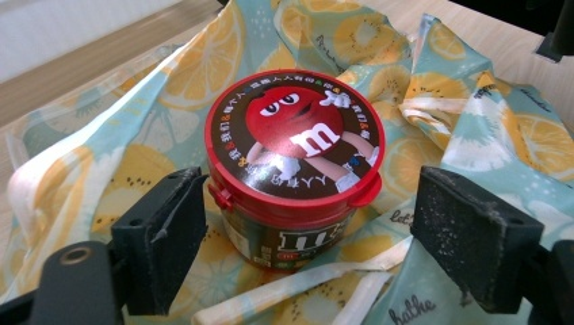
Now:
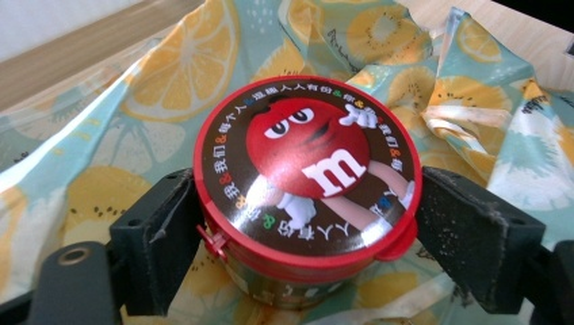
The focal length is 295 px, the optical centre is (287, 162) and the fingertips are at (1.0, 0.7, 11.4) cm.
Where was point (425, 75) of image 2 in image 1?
[402, 72]
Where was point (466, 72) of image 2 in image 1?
[436, 68]
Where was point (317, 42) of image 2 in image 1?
[306, 46]
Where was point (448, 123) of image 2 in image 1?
[420, 112]
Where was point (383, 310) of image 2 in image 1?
[362, 264]
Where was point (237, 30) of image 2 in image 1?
[243, 35]
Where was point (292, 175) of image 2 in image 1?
[282, 142]
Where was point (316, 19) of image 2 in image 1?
[305, 26]
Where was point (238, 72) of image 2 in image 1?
[242, 69]
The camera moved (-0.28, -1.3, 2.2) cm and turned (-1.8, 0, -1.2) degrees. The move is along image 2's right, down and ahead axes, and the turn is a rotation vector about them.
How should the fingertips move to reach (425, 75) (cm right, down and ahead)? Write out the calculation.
Match in image 1: (402, 72)
Lens distortion: small
With the camera's turn undone = (402, 72) rotated by (1.8, 0, 1.2) degrees = (405, 64)
Shift in x = 405 − 425 = -20 px
Pixels from centre = 405 − 287 = 118 px
Depth = (focal length × move right − pixels from centre × move ahead) ÷ shift = (295 × (-0.28) − 118 × 2.2) ÷ (-20) = (-82.6 − 259.6) ÷ (-20) = -342.2 ÷ (-20) = 17.1 cm
Right of the camera = (x − centre x) × depth ÷ focal length = (425 − 287) × 17.1 ÷ 295 = 8.0 cm
Down from the camera = (y − centre y) × depth ÷ focal length = (75 − 162) × 17.1 ÷ 295 = -5.0 cm
Offset = (right, down, depth) − fingertips = (8.0, -5.0, 17.1) − (1.0, 0.7, 11.4) = (7.0, -5.7, 5.7) cm
Between the fingers? no
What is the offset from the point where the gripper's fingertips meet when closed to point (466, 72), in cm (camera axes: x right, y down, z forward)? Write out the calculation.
Match in image 1: (436, 68)
Lens distortion: small
With the camera's turn undone = (436, 68) rotated by (1.8, 0, 1.2) degrees = (440, 61)
Shift in x = 440 − 466 = -26 px
Pixels from centre = 440 − 287 = 153 px
Depth = (focal length × move right − pixels from centre × move ahead) ÷ shift = (295 × (-0.28) − 153 × 2.2) ÷ (-26) = (-82.6 − 336.6) ÷ (-26) = -419.2 ÷ (-26) = 16.1 cm
Right of the camera ≈ 9.9 cm
Down from the camera ≈ -5.0 cm
Offset = (right, down, depth) − fingertips = (9.9, -5.0, 16.1) − (1.0, 0.7, 11.4) = (8.9, -5.7, 4.7) cm
Between the fingers? no
